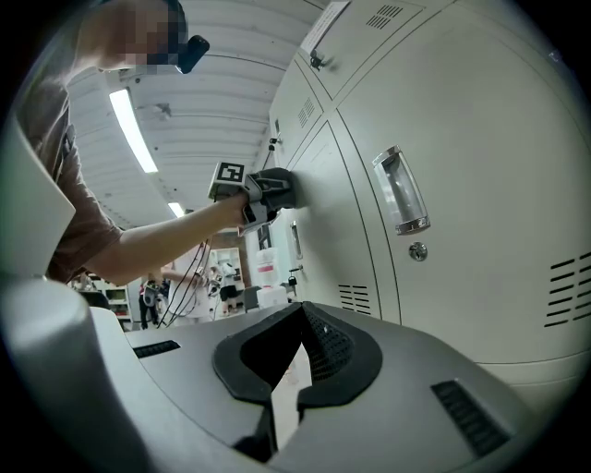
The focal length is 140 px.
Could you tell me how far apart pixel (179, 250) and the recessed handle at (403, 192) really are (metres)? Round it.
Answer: 0.38
